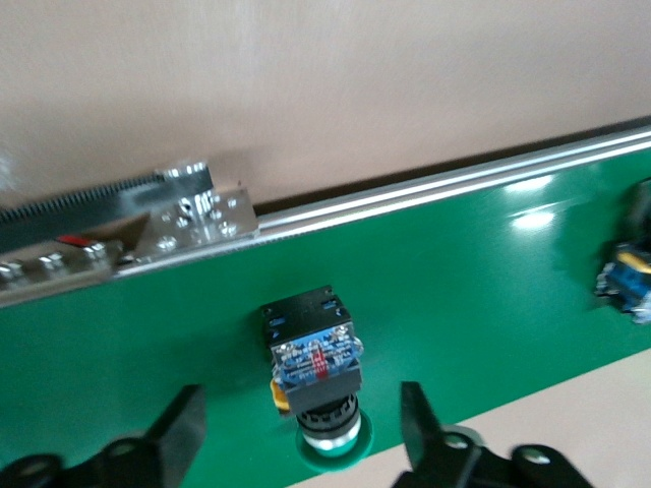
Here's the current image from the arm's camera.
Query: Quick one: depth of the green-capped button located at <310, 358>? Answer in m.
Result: About 0.158 m from the camera.
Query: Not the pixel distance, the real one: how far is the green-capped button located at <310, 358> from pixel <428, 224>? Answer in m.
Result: Somewhere around 0.079 m.
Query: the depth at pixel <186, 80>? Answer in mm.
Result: Close to 189 mm.
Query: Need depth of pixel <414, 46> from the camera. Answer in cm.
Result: Looks like 21.5 cm.
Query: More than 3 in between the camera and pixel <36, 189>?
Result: Yes.
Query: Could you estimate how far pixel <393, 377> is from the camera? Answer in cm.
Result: 20.8 cm or so.
